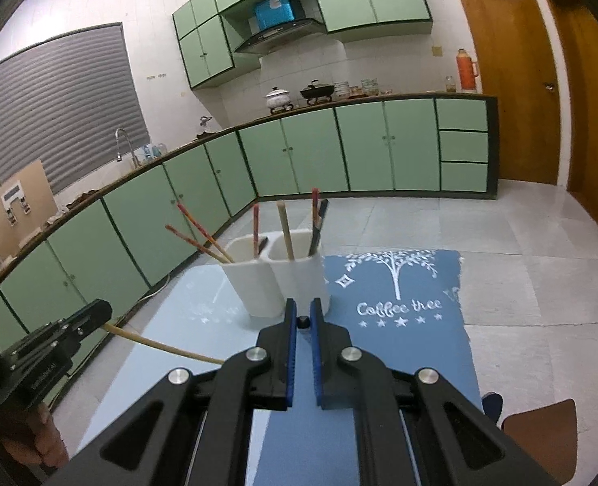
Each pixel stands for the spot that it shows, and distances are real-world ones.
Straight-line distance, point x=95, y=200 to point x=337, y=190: 5.9ft.
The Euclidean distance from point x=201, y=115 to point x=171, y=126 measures 1.4ft.
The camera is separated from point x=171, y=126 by 6.6ft.
